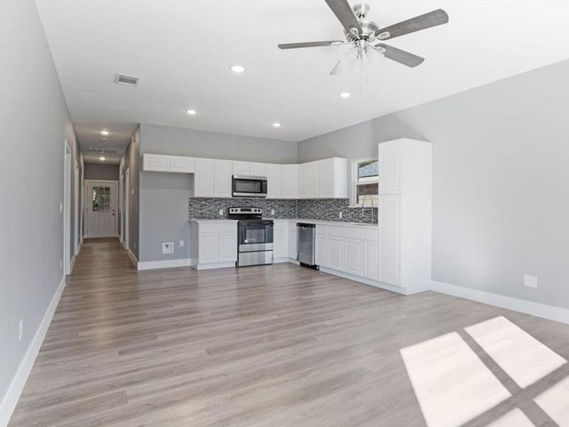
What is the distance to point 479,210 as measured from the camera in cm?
438

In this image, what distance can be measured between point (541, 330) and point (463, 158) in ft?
7.29

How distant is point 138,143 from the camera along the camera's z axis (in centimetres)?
679

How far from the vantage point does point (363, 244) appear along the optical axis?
5385 mm

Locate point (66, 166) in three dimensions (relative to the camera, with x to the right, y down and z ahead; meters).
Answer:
(-3.32, -0.71, 5.52)

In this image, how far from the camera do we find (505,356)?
277cm

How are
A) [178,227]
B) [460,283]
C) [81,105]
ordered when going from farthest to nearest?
[178,227], [81,105], [460,283]

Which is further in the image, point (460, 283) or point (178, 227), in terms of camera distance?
point (178, 227)

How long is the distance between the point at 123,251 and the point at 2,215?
25.4 ft

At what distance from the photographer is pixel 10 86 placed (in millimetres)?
2087

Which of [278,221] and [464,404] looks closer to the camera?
[464,404]

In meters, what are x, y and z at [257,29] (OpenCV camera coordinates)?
(-0.23, -1.59, 3.09)

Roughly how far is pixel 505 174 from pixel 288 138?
15.2 ft

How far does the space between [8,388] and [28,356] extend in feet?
1.83

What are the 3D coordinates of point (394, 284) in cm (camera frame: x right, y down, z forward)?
(151, 97, 481)

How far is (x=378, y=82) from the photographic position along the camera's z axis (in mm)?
4283

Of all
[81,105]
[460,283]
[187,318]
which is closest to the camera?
[187,318]

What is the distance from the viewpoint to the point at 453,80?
13.7ft

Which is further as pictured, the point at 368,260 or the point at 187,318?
the point at 368,260

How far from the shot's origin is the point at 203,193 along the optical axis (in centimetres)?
673

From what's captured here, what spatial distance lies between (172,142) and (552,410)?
6.50m

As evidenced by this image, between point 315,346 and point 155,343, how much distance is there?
4.45 feet

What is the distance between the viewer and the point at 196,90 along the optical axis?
15.4ft
